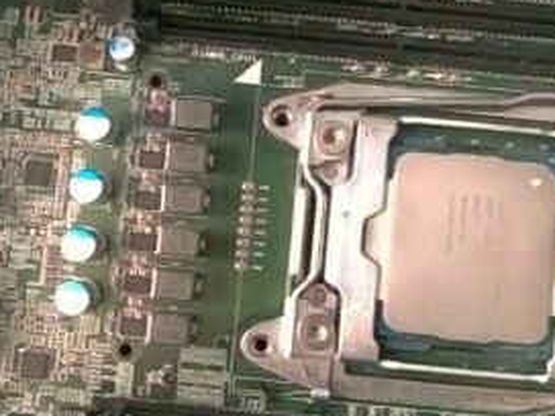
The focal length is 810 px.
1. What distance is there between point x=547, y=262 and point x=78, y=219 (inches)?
4.5 inches.
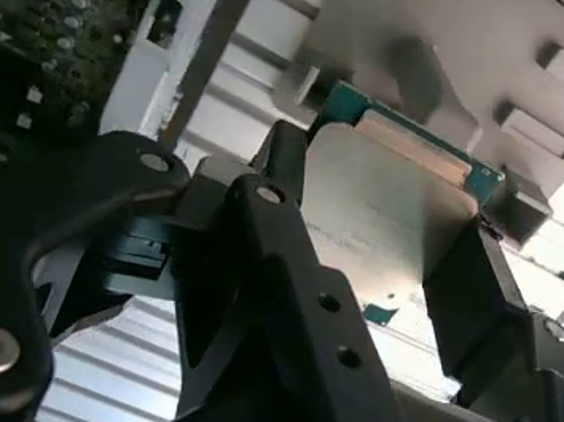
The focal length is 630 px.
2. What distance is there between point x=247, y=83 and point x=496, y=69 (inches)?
6.7 inches.
